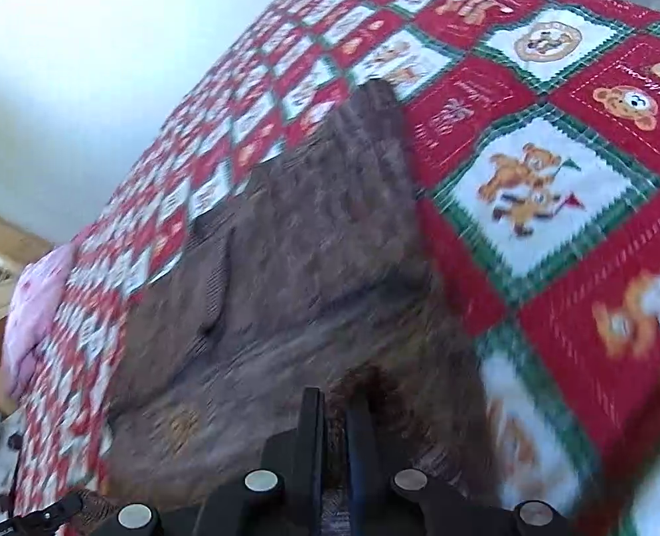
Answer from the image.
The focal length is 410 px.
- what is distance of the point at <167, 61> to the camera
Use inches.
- Approx. 70.9 inches.
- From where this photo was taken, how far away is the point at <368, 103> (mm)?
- Approx. 293 millimetres.
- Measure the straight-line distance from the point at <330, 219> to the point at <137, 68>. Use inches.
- Approx. 81.3 inches.
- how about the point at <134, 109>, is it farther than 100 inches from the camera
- Nope.
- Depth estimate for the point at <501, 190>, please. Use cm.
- Approx. 19.5 centimetres.
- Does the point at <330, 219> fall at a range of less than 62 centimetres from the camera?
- Yep.
